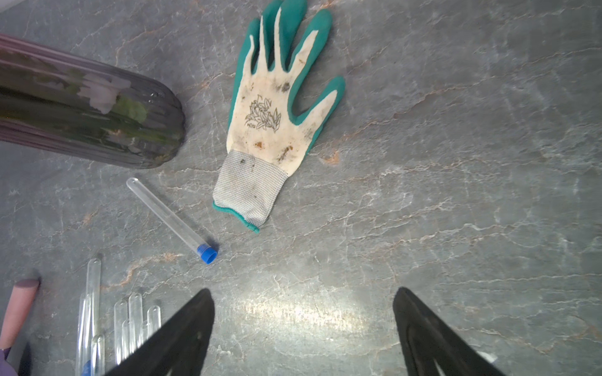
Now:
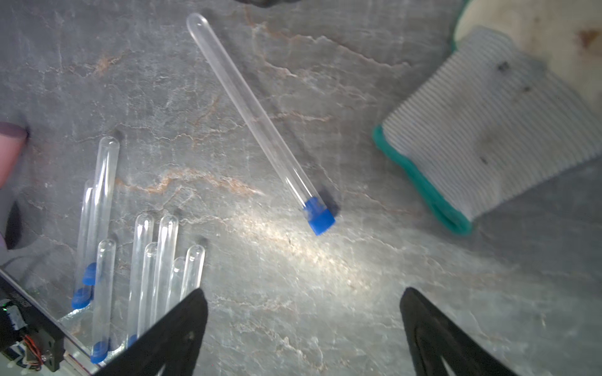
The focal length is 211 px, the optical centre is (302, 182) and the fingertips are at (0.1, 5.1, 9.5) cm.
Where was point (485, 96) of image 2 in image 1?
[241, 172]
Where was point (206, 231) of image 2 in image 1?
[158, 294]
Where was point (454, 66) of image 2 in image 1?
[225, 166]
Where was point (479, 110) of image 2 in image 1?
[242, 178]
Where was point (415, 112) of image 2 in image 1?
[221, 187]
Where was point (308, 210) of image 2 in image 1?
[201, 252]
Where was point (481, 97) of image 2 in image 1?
[240, 173]
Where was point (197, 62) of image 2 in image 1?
[136, 198]
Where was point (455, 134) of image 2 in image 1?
[239, 191]
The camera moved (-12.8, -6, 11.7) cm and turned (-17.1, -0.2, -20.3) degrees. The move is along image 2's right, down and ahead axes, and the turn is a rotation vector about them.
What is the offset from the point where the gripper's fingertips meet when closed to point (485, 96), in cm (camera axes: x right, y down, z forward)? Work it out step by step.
Same point in image 1: (241, 172)
Lens distortion: small
Without the rotation = (241, 172) rotated by (17.1, 0.2, 20.3) degrees = (257, 85)
Disparity in x = 257 − 485 = -228 px
Pixels from centre = 257 − 302 = -45 px
Depth = (focal length × move right − pixels from centre × move ahead) / disparity = (211 × (-12.8) − (-45) × 11.7) / (-228) = (-2700.8 − (-526.5)) / (-228) = -2174.3 / (-228) = 9.5 cm
Right of the camera ≈ 8.3 cm
Down from the camera ≈ -3.7 cm
From the fingertips = (right, down, depth) − fingertips = (8.3, -3.7, 9.5) − (0.1, 5.1, 9.5) = (8.2, -8.8, 0.0) cm
Would closing now pinch that exact spot? no
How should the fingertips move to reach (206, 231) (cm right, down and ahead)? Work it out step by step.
Same point in image 1: (158, 294)
Lens distortion: small, but non-square pixels can throw off triangulation
Estimated depth ≈ 18.0 cm
Right of the camera ≈ -8.2 cm
Down from the camera ≈ 3.8 cm
From the fingertips = (right, down, depth) − fingertips = (-8.2, 3.8, 18.0) − (0.1, 5.1, 9.5) = (-8.3, -1.3, 8.5) cm
Would closing now pinch that exact spot? no
